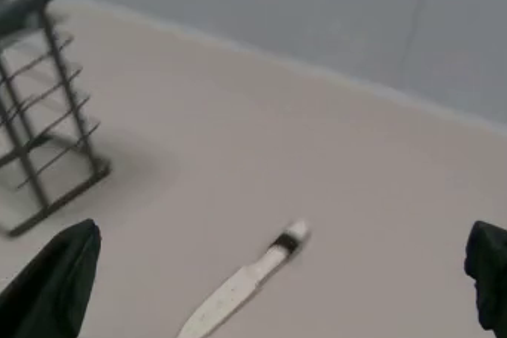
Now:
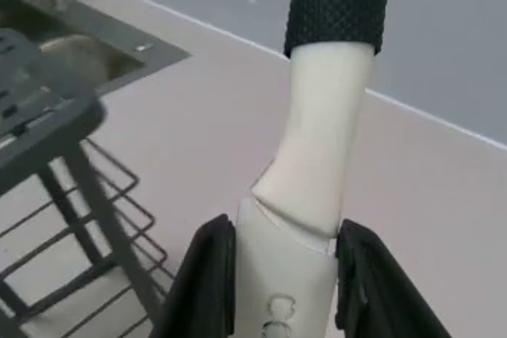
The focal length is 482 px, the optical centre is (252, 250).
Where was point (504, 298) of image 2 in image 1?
[286, 111]
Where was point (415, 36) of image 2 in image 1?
out of view
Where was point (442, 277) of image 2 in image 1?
[249, 108]
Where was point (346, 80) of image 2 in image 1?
out of view
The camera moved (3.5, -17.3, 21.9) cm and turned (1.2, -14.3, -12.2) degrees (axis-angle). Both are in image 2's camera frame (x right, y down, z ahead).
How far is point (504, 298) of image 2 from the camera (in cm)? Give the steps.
Match in image 1: (286, 111)
Lens distortion: small
Corrected for the turn = (286, 111) rotated by (-1.2, 14.3, 12.2) degrees = (440, 138)
Parallax in y = 138 - 298 = -160 px
Pixels from centre = 138 - 250 = -112 px
Depth = (focal length × move down - pixels from centre × move ahead) / parallax = (482 × (-17.3) - (-112) × 21.9) / (-160) = (-8338.6 - (-2452.8)) / (-160) = -5885.8 / (-160) = 36.8 cm
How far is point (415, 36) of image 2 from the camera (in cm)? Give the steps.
Match in image 1: out of view, so can't triangulate
Depth by eye ≈ 52.8 cm
